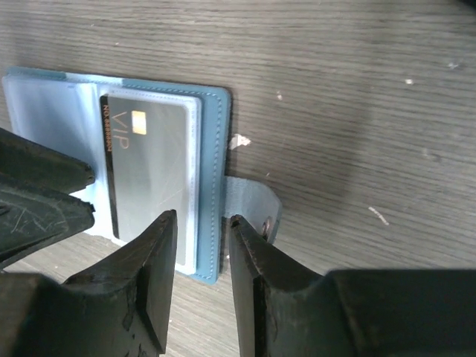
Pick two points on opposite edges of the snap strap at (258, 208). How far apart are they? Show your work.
Real span ≈ 2.9 cm
Endpoints: (225, 190), (279, 220)
Span in pixels = √((279 − 225)² + (220 − 190)²) = 62 px
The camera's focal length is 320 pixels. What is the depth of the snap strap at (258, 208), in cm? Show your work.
Depth = focal length × real span ÷ span in pixels = 320 × 2.9 ÷ 62 = 15.0 cm
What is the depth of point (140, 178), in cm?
16.8
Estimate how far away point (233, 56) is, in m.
0.133
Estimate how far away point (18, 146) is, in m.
0.173
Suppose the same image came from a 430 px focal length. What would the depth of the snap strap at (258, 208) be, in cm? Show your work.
Depth = focal length × real span ÷ span in pixels = 430 × 2.9 ÷ 62 = 20.1 cm
